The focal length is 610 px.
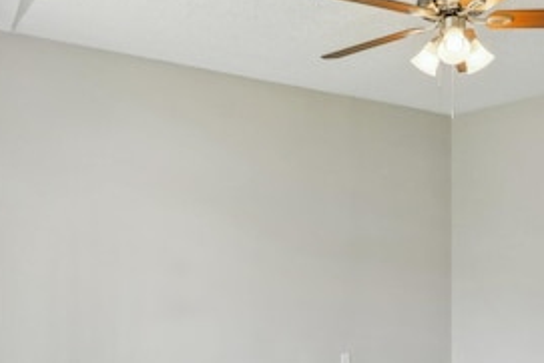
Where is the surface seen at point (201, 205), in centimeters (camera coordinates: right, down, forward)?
(-46, 18, 416)

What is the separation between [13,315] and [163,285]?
0.89 metres

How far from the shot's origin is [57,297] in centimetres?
360

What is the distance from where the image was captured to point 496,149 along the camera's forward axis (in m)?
5.09

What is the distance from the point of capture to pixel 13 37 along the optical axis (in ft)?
12.1

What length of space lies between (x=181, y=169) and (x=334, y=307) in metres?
1.60

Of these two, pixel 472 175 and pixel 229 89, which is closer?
pixel 229 89

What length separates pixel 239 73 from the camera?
171 inches

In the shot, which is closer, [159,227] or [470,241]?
[159,227]

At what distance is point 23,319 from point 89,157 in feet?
3.33

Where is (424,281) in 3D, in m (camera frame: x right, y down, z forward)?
(1.34, 0.89, 5.18)

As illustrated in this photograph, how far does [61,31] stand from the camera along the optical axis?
361 cm

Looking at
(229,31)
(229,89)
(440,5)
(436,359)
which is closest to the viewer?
(440,5)

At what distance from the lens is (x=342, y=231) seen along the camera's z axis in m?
4.78

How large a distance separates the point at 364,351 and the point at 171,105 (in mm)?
2412

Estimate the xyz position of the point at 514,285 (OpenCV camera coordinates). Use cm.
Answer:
(200, 86, 480)

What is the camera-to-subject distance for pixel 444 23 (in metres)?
2.50

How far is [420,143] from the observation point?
531cm

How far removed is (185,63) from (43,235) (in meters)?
1.42

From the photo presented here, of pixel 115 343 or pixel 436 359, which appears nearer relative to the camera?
pixel 115 343

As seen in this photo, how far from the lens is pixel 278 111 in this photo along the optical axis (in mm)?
4569

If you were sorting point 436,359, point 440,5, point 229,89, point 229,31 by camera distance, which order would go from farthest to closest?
1. point 436,359
2. point 229,89
3. point 229,31
4. point 440,5

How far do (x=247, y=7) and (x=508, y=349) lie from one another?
3.45 meters
